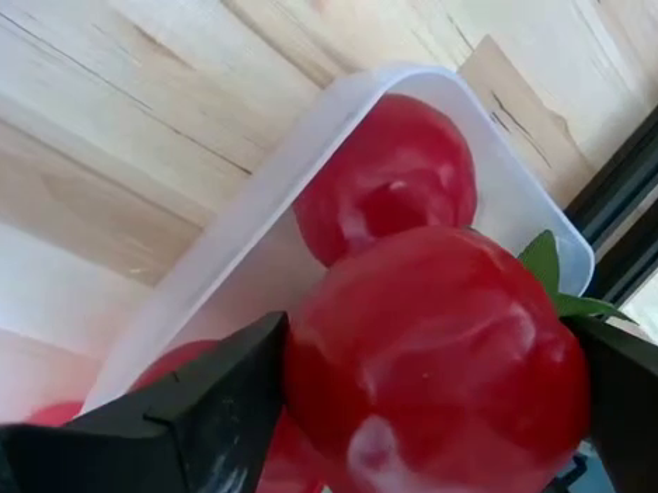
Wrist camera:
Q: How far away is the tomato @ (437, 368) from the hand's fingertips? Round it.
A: 0.03 metres
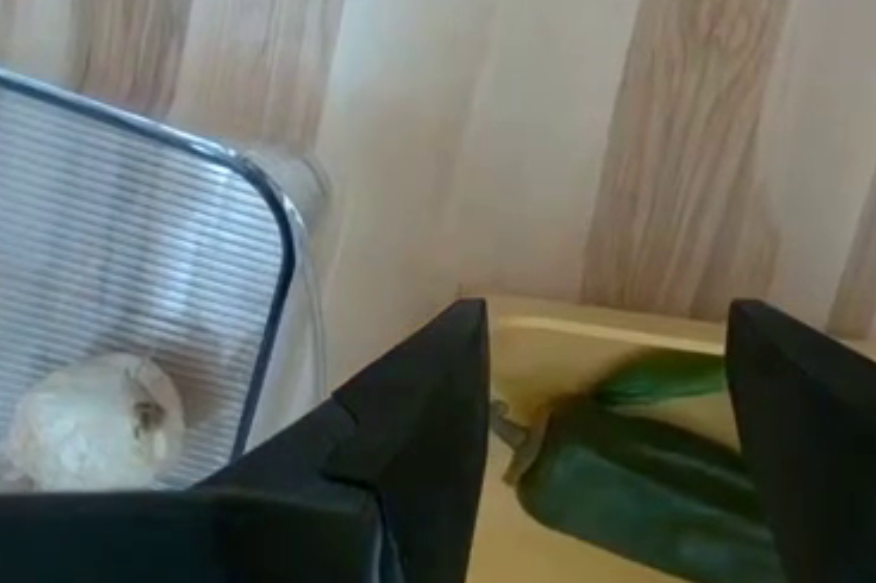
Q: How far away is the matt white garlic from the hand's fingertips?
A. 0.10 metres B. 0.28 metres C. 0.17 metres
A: C
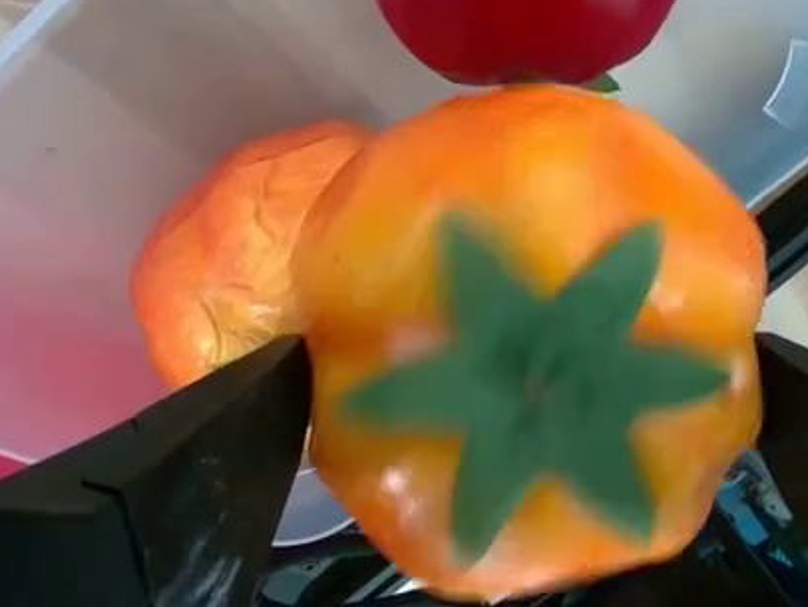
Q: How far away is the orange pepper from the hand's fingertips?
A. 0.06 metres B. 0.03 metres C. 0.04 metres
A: B
